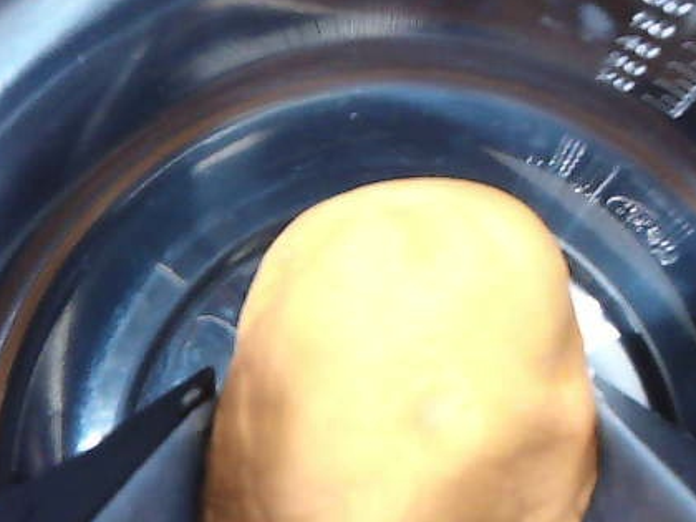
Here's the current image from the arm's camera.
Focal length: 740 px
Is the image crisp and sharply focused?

No, the image is rather soft and blurry.

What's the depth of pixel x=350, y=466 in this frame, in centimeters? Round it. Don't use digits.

Ten centimetres.

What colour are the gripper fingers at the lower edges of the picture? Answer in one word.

Black

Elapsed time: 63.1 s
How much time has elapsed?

The elapsed time is 63.1 s.

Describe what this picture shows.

A rounded, potato-like object is held between dark gripper fingers above a shiny round container with markings on its inner wall.

